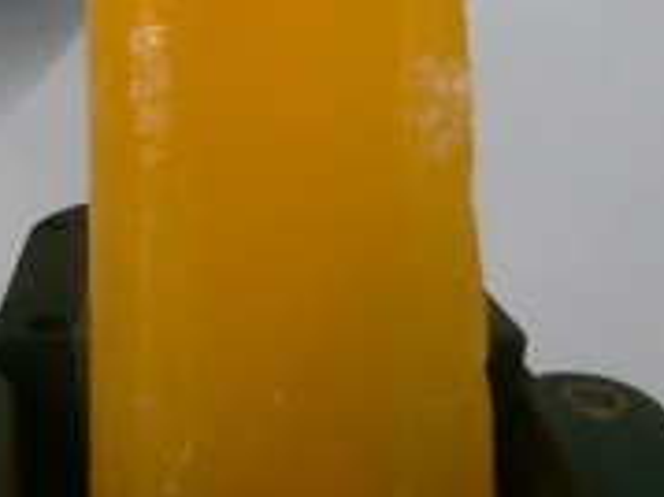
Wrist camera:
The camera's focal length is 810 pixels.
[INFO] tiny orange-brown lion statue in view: no
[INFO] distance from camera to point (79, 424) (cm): 8.0
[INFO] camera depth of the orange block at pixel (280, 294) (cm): 7.2
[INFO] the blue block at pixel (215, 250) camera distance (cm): no blue block visible
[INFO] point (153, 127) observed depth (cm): 7.2
